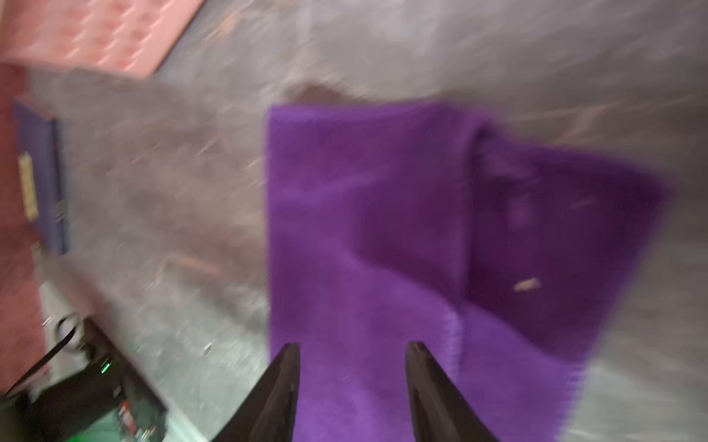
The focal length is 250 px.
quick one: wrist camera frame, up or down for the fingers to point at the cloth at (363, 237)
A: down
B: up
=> B
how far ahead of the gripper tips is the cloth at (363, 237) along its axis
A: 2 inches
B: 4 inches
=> A
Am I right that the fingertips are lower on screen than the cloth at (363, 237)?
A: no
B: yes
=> B
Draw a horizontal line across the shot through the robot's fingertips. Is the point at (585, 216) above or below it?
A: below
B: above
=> B
